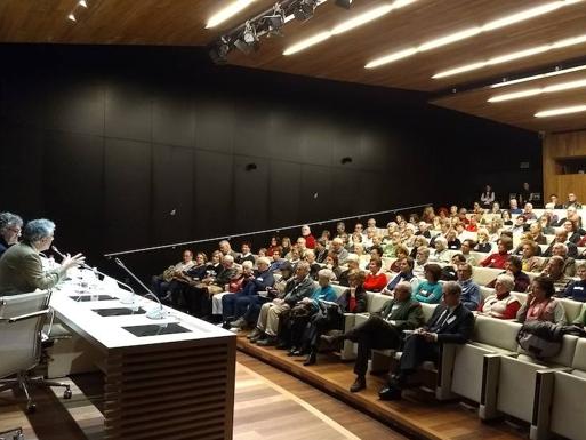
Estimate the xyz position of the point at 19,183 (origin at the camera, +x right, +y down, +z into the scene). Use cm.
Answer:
(-349, -47, 742)

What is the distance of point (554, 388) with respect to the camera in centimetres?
305

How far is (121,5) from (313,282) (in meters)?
3.55

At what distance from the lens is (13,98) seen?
738cm

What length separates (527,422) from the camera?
10.8 feet

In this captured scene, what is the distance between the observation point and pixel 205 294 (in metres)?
6.78

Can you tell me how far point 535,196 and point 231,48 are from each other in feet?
24.2

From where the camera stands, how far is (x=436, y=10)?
613 cm

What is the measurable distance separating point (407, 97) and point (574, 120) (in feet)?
10.5

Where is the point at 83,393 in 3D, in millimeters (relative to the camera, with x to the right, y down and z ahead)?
(-1409, 1173, 3896)

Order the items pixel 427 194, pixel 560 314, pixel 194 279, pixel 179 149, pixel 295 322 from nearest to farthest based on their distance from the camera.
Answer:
pixel 560 314 < pixel 295 322 < pixel 194 279 < pixel 179 149 < pixel 427 194

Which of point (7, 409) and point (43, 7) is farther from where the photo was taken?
point (43, 7)

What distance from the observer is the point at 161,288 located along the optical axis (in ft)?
24.9

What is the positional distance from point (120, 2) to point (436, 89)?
6.13 metres

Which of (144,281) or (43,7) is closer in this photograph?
(43,7)

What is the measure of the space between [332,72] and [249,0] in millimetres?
3289

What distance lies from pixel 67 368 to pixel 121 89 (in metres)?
4.87

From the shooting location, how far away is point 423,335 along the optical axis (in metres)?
3.69

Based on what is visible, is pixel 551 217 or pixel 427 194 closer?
pixel 551 217

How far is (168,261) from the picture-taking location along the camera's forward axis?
331 inches

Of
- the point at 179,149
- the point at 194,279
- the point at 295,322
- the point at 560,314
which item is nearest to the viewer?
the point at 560,314

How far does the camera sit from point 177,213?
8.52m

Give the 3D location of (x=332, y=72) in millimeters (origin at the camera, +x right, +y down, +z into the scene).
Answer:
(653, -2400, 9214)
